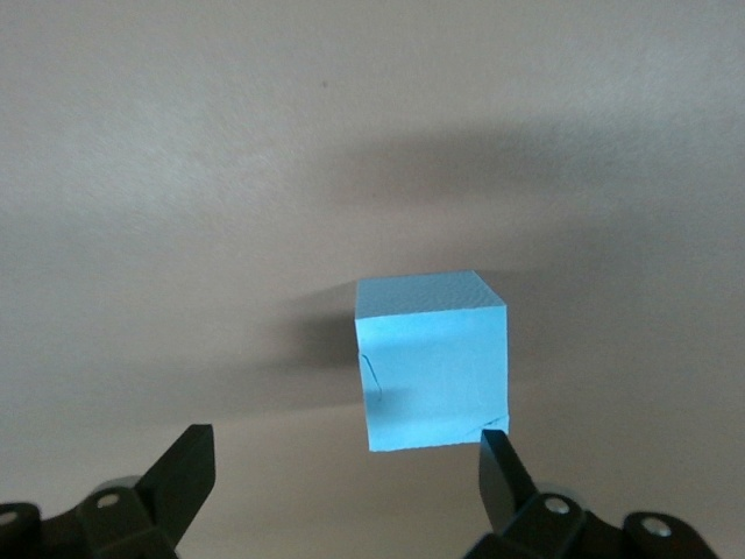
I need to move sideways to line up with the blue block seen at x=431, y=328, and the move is 0.03 m right.
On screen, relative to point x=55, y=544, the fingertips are higher.
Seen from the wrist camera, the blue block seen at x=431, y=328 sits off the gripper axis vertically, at 0.05 m up.
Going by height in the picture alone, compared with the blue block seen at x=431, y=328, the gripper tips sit lower.
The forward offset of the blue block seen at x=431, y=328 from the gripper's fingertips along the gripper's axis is 0.01 m.
